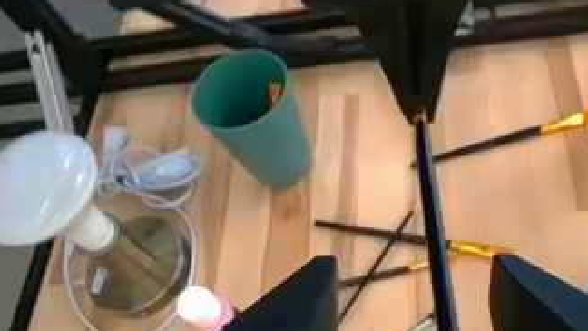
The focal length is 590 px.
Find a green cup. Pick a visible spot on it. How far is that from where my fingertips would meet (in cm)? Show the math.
Where the fingertips would meet: pixel (428, 283), depth ~ 10.9 cm
Green cup: pixel (254, 126), depth ~ 49.3 cm
Forward = object depth - fingertip depth = 49.3 - 10.9 = 38.4 cm
Right of the fingertips ~ -10.7 cm
Down from the fingertips ~ -6.5 cm
Distance = sqrt(forward**2 + right**2 + down**2) = sqrt(38.4**2 + (-10.7)**2 + (-6.5)**2) = 40.4 cm
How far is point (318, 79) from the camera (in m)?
0.66
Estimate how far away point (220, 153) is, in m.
0.62
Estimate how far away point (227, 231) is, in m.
0.57
